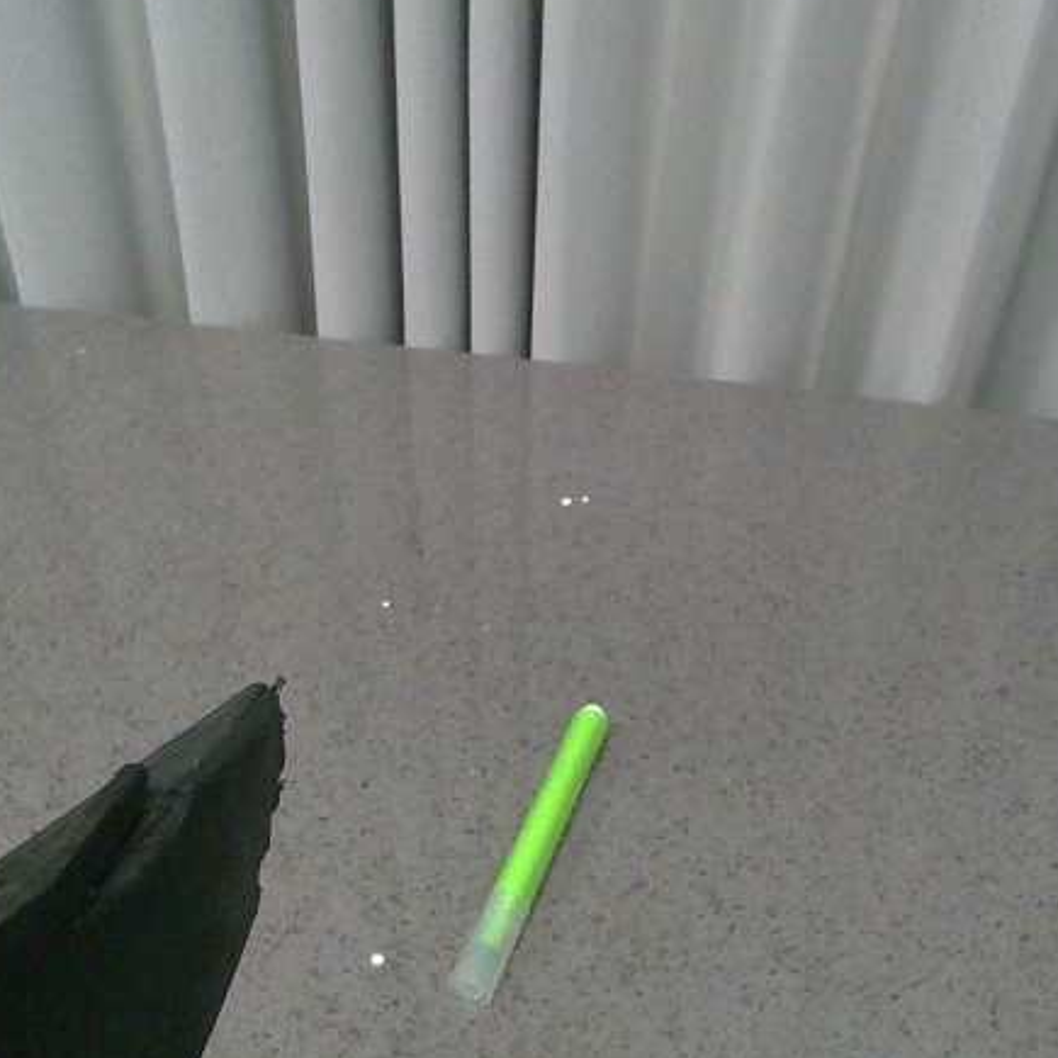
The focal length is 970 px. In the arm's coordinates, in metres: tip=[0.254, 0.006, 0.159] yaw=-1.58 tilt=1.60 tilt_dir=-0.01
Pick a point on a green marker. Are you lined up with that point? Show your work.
Green marker: at (497, 932)
Going straight down, the gripper lands: below the image
Error right in the image ≈ -0.034 m
Error up in the image ≈ 0.144 m
Image right, in the arm's axes = (cos(yaw), sin(yaw)) = (cos(-1.58), sin(-1.58)) = (-0.009, -1.000)
Image up, in the arm's axes = (-sin(yaw), cos(yaw)) = (1.000, -0.009)
Move = error right · image right + error up · image up = -0.034 · (-0.009, -1.000) + 0.144 · (1.000, -0.009) = (0.144, 0.033) m
Target = tip + move = (0.254, 0.006) + (0.144, 0.033) = (0.398, 0.039) m
Distance to move = √(0.144² + 0.033²) = 0.148 m
Lined up (within 0.02 m)? 0.148 ≥ 0.02, so no
